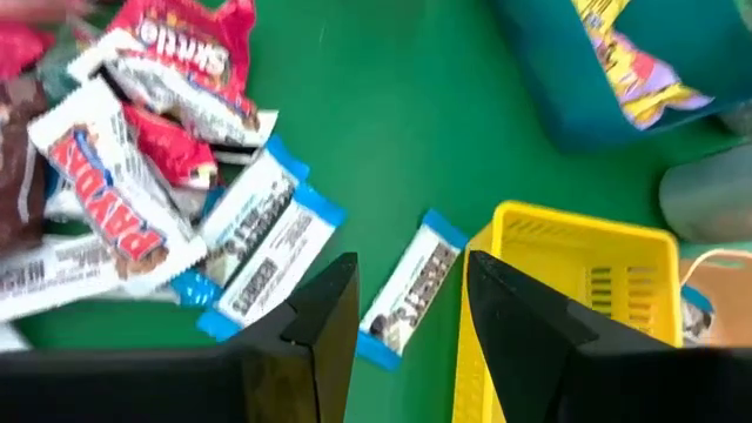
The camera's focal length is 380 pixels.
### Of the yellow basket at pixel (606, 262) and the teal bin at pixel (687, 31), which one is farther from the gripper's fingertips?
teal bin

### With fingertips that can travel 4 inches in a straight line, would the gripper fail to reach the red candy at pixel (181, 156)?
Yes.

